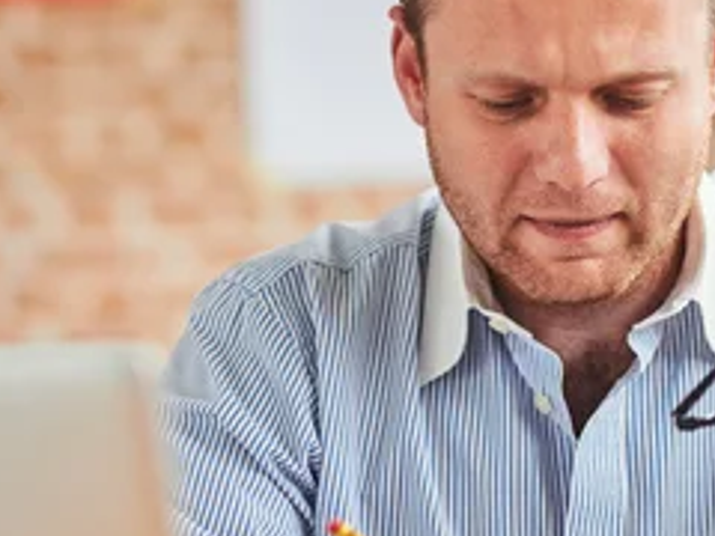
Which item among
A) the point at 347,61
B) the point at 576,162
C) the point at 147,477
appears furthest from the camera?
the point at 347,61

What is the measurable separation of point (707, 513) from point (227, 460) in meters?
0.38

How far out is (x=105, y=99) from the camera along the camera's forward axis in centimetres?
432

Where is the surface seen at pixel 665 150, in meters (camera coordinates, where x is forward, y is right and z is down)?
(1.75, 0.24, -0.09)

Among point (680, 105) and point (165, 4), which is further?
point (165, 4)

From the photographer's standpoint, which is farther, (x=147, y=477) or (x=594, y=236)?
(x=594, y=236)

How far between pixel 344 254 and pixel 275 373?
0.50 ft

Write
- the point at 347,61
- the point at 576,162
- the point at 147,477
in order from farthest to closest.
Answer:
the point at 347,61 → the point at 576,162 → the point at 147,477

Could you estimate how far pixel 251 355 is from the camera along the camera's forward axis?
73.1 inches

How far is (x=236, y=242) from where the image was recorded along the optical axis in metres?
4.29

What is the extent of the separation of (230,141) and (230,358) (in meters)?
2.46

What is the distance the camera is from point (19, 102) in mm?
4337

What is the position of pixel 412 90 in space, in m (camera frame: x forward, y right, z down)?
(1.92, 0.05, -0.15)

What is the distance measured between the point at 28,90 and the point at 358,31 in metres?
0.64

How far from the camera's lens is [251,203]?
14.1 feet

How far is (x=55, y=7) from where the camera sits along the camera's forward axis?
434cm

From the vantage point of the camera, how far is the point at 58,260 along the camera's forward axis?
4314 mm

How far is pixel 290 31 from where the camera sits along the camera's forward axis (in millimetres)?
4283

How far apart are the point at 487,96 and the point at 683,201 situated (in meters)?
0.18

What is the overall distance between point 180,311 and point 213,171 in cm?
27

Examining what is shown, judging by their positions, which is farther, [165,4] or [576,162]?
[165,4]

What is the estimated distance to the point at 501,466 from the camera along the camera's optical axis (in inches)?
71.2

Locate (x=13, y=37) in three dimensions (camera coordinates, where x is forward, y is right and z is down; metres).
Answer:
(4.34, -0.65, -0.44)
